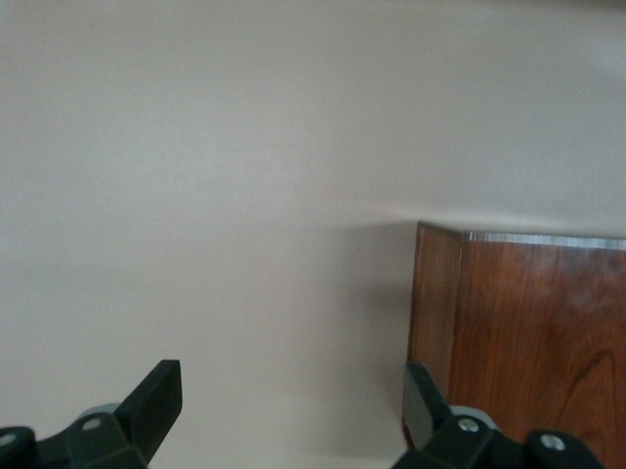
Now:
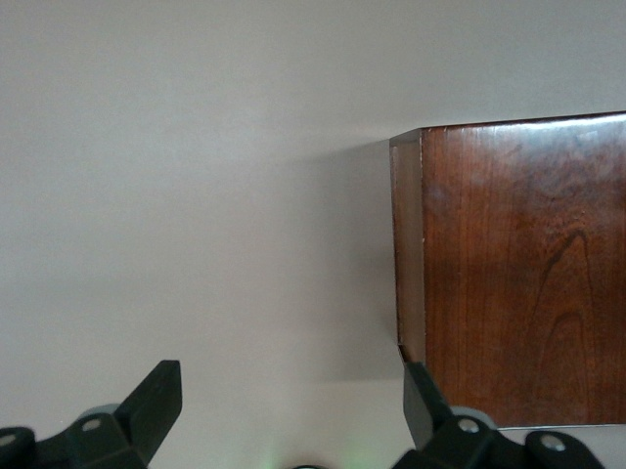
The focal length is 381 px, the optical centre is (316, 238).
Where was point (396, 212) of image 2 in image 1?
[417, 293]
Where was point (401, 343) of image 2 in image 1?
[405, 425]
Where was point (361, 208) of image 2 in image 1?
[381, 283]
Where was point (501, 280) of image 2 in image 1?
[525, 390]
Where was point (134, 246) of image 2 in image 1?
[148, 289]
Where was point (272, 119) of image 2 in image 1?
[306, 186]
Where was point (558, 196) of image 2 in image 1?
[590, 315]
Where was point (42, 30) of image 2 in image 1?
[100, 74]
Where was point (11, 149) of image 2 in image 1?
[45, 178]
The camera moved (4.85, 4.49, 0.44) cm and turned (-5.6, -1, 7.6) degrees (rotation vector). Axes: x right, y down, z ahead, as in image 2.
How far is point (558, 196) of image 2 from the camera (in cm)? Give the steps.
In image 1: (590, 315)
Lens distortion: small
Corrected for the turn = (590, 315) rotated by (5.6, 1, -7.6) degrees = (603, 241)
Shift in x = 603 − 558 = 45 px
Pixels from centre = 603 − 316 = 287 px
Depth = (focal length × move right − pixels from centre × move ahead) / shift = (381 × 4.85 − 287 × 0.44) / 45 = (1847.85 − 126.28) / 45 = 1721.57 / 45 = 38.3 cm
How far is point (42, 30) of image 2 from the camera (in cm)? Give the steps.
In image 1: (100, 74)
Lens distortion: small
Corrected for the turn = (100, 74) rotated by (5.6, 1, -7.6) degrees = (76, 61)
Shift in x = 76 − 42 = 34 px
Pixels from centre = 76 − 316 = -240 px
Depth = (focal length × move right − pixels from centre × move ahead) / shift = (381 × 4.85 − (-240) × 0.44) / 34 = (1847.85 − (-105.6)) / 34 = 1953.45 / 34 = 57.5 cm
